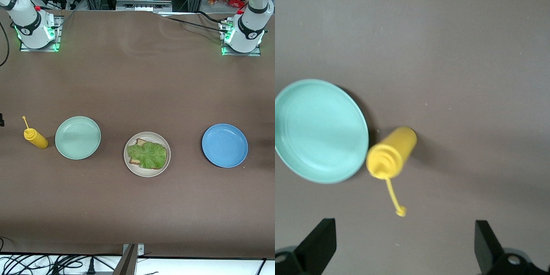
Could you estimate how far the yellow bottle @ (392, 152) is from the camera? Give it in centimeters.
31.3 cm

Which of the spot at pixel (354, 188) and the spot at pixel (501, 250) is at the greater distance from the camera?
the spot at pixel (354, 188)

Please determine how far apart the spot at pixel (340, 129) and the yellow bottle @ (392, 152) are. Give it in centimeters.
19.1 cm

